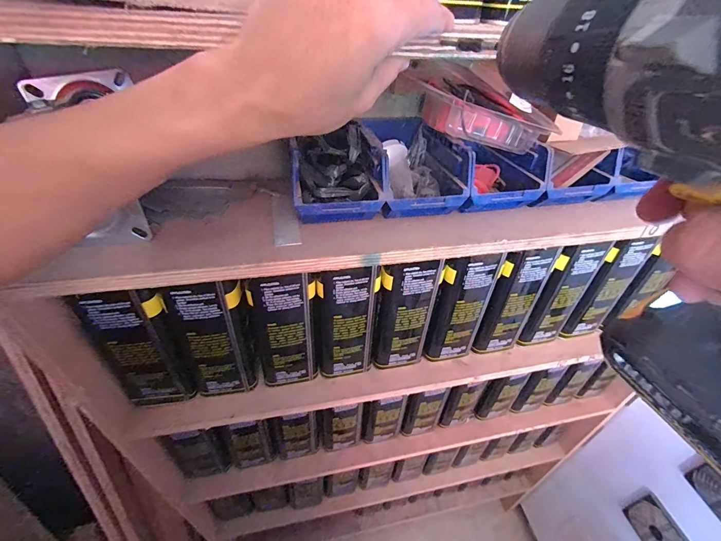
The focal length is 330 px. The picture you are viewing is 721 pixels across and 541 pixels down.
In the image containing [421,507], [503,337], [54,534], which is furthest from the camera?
[421,507]

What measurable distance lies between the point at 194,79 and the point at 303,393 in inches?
18.23

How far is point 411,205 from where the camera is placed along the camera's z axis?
376 mm

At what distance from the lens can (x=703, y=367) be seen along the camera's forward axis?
0.153 meters

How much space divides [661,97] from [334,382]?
0.542 m

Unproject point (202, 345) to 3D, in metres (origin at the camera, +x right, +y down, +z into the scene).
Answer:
(-0.207, 0.099, 0.439)

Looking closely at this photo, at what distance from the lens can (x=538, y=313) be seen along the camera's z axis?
0.568 m

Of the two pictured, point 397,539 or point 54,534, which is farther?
point 397,539

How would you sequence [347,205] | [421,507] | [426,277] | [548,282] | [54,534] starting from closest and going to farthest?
[347,205]
[426,277]
[548,282]
[54,534]
[421,507]

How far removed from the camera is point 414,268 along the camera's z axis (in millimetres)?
436

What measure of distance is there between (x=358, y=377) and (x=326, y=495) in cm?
51.4

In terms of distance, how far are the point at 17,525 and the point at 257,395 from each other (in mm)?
596

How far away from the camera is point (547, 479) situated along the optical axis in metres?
1.159

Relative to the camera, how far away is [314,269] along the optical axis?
347mm

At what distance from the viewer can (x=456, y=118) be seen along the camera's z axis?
37.5cm

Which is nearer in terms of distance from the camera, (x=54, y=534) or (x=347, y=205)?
(x=347, y=205)

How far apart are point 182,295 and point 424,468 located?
0.851 meters

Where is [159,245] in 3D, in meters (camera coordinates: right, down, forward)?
(-0.208, -0.026, 0.345)

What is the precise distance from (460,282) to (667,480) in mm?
795

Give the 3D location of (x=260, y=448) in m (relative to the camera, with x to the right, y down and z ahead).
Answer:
(-0.199, 0.354, 0.665)

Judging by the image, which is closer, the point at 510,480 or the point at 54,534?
the point at 54,534

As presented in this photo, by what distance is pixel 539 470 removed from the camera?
3.931 ft

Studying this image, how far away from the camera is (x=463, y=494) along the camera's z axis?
119.5 cm
